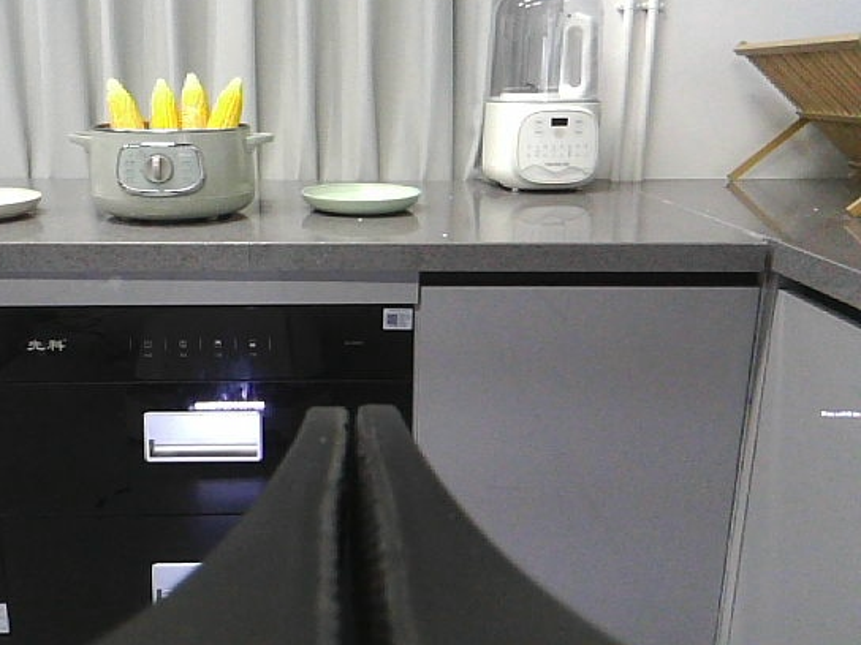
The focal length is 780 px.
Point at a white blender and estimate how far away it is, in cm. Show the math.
Pixel: (543, 94)
Edge pixels: (490, 88), (597, 90)
Size in pixels = √((597 - 490)² + (90 - 88)²) = 107 px
Actual size ≈ 19.4 cm
Depth = focal length · actual size / size in pixels = 780 · 19.4 / 107 = 141.4 cm
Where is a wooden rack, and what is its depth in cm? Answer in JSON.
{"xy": [806, 94], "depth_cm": 145.8}
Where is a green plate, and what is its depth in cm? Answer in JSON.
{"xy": [363, 198], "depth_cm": 125.4}
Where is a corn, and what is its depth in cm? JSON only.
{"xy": [163, 108], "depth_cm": 124.4}
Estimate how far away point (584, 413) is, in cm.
105.2
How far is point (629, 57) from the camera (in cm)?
148.3
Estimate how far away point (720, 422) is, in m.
1.098
